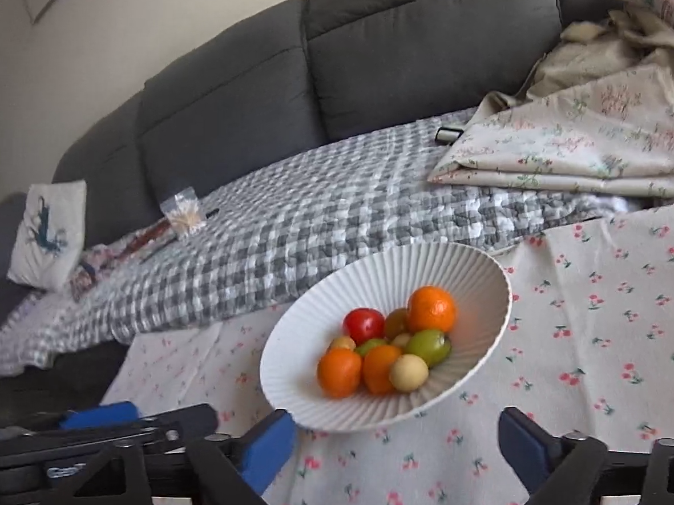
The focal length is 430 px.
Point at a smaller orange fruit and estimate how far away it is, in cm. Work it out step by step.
Position in the image: (340, 366)
Opposite edges: (339, 347), (339, 398)
Size in the image = 398 - 347 = 51 px
Real size: about 3.7 cm
Distance = focal length * real size / size in the image = 430 * 3.7 / 51 = 31.2 cm
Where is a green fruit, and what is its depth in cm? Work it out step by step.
Position in the image: (429, 345)
Opposite edges: (413, 336), (447, 356)
Size in the image = sqrt((447 - 413)^2 + (356 - 336)^2) = 39 px
Real size: about 2.8 cm
Distance = focal length * real size / size in the image = 430 * 2.8 / 39 = 30.9 cm
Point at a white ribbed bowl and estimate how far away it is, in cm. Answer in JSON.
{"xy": [382, 281], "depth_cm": 41.5}
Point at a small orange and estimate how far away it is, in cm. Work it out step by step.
Position in the image: (432, 308)
Opposite edges: (407, 308), (456, 310)
Size in the image = sqrt((456 - 407)^2 + (310 - 308)^2) = 49 px
Real size: about 3.7 cm
Distance = focal length * real size / size in the image = 430 * 3.7 / 49 = 32.5 cm
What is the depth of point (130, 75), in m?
1.092
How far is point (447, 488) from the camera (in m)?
0.249
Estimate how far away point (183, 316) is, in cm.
54.5
